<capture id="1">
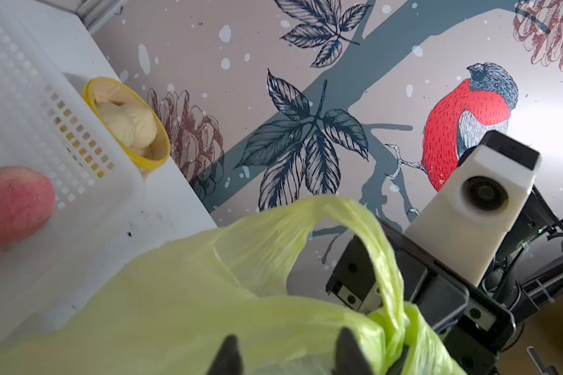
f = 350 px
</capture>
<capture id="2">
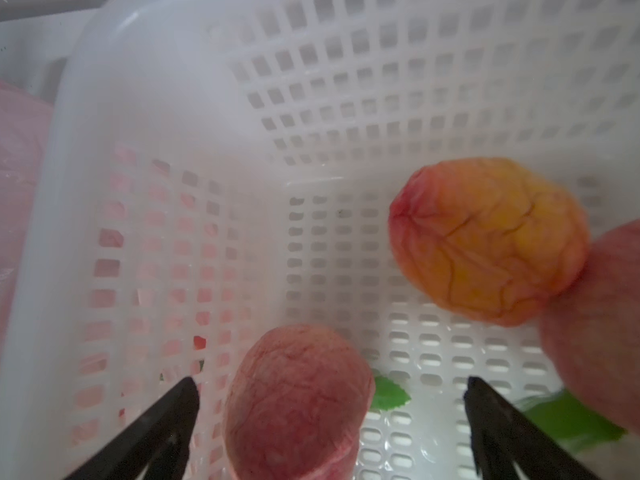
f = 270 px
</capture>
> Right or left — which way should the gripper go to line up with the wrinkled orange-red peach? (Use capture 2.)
Right
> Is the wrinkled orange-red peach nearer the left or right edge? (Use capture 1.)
Left
